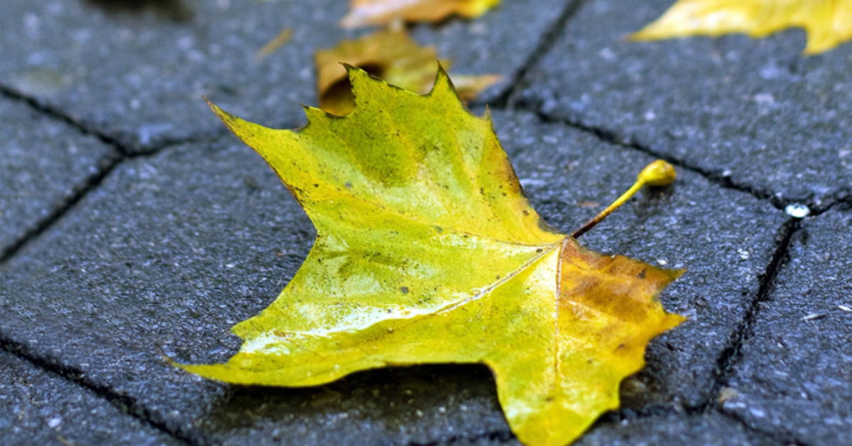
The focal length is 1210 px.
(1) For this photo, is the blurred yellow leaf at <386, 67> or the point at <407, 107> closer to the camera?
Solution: point at <407, 107>
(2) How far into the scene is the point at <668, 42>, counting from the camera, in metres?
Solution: 0.498
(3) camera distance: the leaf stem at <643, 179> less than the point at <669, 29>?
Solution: yes
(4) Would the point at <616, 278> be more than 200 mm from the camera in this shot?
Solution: yes
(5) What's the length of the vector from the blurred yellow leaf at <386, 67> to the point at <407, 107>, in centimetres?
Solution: 14.4
